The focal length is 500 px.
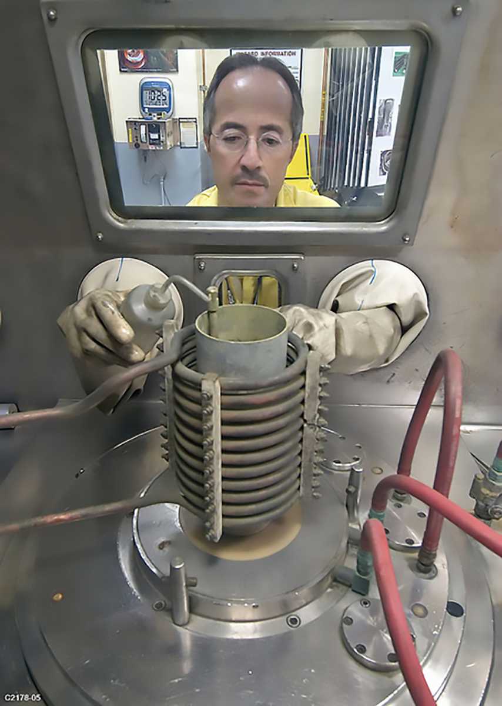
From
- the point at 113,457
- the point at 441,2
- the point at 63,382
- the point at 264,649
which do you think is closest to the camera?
the point at 264,649

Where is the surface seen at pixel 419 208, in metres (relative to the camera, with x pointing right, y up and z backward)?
(0.35, 0.30, -1.05)

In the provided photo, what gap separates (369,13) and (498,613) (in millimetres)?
1009

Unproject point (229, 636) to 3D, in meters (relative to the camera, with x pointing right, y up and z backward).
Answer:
(-0.03, -0.40, -0.72)

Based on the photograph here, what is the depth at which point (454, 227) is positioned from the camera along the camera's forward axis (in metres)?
1.10

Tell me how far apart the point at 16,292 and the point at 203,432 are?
0.78 metres

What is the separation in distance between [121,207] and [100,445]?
53 cm

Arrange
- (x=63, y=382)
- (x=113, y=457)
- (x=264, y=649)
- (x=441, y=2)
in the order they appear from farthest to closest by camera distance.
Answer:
(x=63, y=382) > (x=113, y=457) > (x=441, y=2) > (x=264, y=649)

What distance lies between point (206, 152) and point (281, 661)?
950 mm

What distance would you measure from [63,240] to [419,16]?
32.7 inches

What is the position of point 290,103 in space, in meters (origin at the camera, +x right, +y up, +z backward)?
(0.08, 0.50, -1.02)

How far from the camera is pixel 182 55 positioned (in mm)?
948

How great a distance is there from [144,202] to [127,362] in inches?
15.7

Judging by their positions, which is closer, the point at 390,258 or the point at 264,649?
the point at 264,649

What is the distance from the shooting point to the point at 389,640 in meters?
0.69

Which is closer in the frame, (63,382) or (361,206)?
(361,206)

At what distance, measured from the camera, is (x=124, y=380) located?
692mm

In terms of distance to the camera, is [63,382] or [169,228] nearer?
[169,228]

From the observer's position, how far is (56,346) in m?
1.25

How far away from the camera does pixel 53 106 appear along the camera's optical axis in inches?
39.1

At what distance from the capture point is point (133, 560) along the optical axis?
823 millimetres

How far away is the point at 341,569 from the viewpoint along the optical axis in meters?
0.78

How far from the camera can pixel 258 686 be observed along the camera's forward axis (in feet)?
2.16
